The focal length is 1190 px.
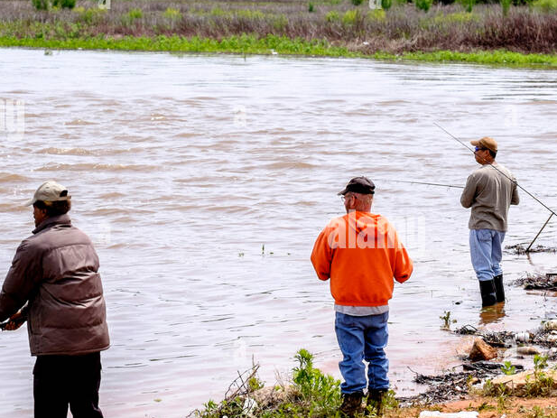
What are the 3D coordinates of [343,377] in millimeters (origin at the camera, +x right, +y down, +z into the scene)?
(486, 1269, 8925)

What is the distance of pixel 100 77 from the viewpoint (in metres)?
42.3

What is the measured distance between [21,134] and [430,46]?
32.7 meters

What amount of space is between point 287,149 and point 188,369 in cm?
1568

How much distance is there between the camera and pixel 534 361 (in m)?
9.87

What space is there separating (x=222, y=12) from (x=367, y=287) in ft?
198

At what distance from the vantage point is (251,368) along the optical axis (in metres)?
10.4

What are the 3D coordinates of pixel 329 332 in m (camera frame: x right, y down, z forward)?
(0.51, 1.22, 11.74)

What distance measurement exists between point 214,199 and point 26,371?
992 cm

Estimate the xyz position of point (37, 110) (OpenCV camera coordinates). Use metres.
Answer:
(-6.18, -2.51, 31.57)

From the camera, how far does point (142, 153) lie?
995 inches

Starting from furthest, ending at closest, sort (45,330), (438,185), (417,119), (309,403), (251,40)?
(251,40)
(417,119)
(438,185)
(309,403)
(45,330)

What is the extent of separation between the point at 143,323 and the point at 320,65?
39.3 metres

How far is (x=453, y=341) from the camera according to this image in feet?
36.8

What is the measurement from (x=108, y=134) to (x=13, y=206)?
830cm

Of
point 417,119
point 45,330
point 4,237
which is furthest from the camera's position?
point 417,119

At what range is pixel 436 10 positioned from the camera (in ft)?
207

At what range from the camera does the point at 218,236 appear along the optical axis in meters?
17.3

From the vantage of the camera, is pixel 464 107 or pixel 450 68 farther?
pixel 450 68

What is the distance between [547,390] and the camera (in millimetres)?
9031

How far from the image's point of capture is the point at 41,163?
23503 millimetres

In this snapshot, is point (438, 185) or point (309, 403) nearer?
point (309, 403)

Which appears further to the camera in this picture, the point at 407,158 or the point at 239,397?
the point at 407,158
